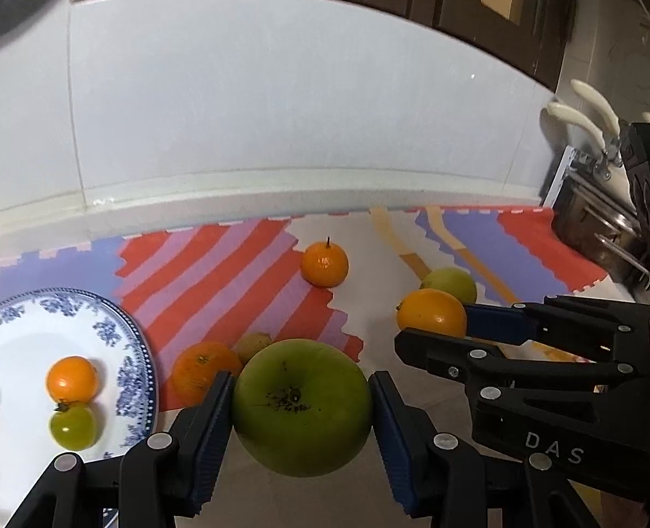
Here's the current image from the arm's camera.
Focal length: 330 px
If I drew a straight line from point 148,113 to the large green apple at pixel 302,408, how long would it be? Answer: 28.1 cm.
Determine the additional camera distance of point 148,113 over the large green apple at pixel 302,408. Answer: 15.5 cm.
how far between point 199,220 and the blue-patterned white plate at pixel 30,316 Answer: 18.8 cm.
Who's closer to the camera, point 238,177 or the blue-patterned white plate at pixel 30,316? Answer: The blue-patterned white plate at pixel 30,316.
Point 283,135 and point 501,97: which of them is farther from the lens? Answer: Point 501,97.
Let me know the depth of point 210,361. Answer: 16.7 cm.
